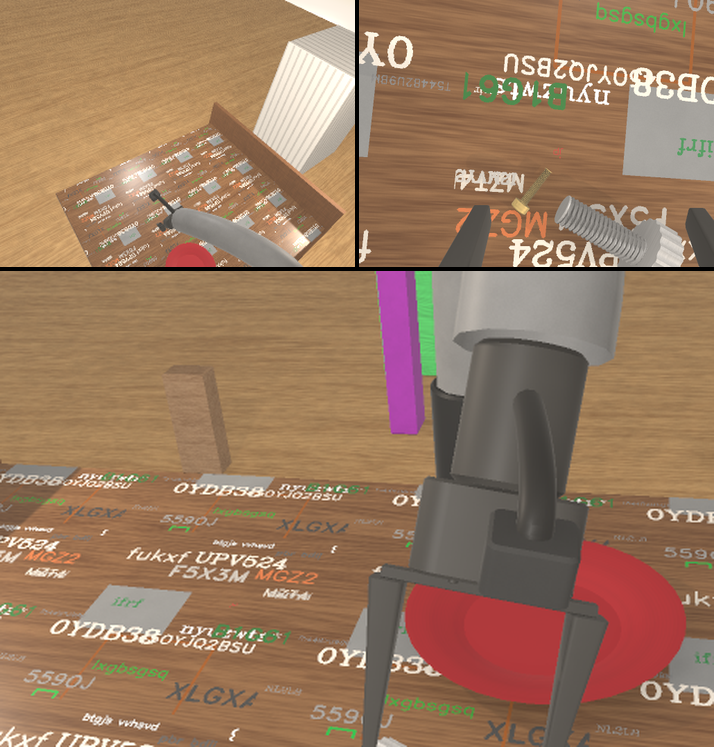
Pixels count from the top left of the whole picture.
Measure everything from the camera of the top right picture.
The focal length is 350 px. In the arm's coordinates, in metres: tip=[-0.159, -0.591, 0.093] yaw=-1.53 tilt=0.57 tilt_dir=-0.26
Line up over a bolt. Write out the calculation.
Bolt: pixel (529, 194)
Spot straight below the gripper: (571, 198)
Gap right in the picture ≈ -0.019 m
Gap up in the picture ≈ -0.001 m
Picture right, in the arm's axes = (cos(yaw), sin(yaw)) = (cos(-1.53), sin(-1.53)) = (0.041, -0.999)
Picture up, in the arm's axes = (-sin(yaw), cos(yaw)) = (0.999, 0.041)
Move = gap right * picture right + gap up * picture up = -0.019 * (0.041, -0.999) + (-0.001) * (0.999, 0.041) = (-0.002, 0.019) m
Target = tip + move = (-0.159, -0.591) + (-0.002, 0.019) = (-0.161, -0.572) m
Distance to move = sqrt((-0.002)^2 + 0.019^2) = 0.019 m
Already lined up (within 0.02 m)? 0.019 < 0.02, so yes
